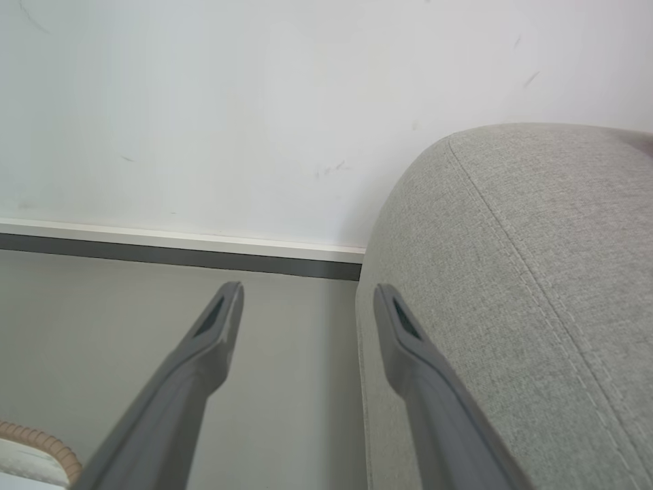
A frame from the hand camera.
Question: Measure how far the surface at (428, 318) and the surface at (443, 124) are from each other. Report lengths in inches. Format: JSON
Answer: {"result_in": 12.7}

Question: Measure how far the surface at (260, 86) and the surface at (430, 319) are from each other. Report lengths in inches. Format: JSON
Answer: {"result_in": 13.6}

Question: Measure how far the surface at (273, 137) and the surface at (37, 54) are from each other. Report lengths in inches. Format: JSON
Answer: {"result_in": 11.5}

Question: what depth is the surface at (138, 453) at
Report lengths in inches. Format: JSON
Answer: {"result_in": 2.1}

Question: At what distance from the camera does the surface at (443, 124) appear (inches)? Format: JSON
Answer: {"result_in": 17.1}

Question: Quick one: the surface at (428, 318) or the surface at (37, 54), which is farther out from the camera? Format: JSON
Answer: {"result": "surface at (37, 54)"}

